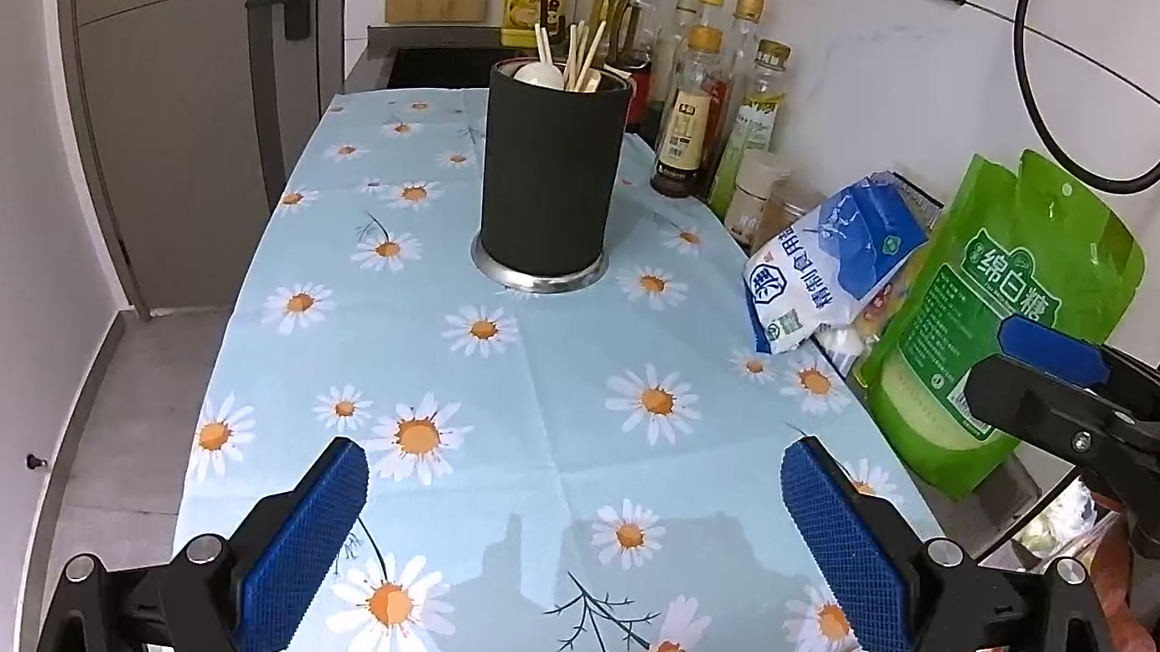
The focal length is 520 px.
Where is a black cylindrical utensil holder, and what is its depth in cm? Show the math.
Location: (552, 181)
Endpoints: (484, 168), (613, 186)
Apparent size = √((613 − 484)² + (186 − 168)²) = 130 px
True size ≈ 10.1 cm
Distance from the camera = focal length × true size / apparent size = 520 × 10.1 / 130 = 40.4 cm
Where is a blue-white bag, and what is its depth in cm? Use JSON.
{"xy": [825, 259], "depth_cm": 39.8}
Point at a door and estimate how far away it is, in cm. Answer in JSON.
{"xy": [183, 18], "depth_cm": 91.5}
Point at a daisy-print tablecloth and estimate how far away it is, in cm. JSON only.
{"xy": [524, 411], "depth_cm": 31.8}
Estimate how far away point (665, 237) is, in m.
0.51
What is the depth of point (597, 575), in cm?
23.8
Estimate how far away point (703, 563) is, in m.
0.25
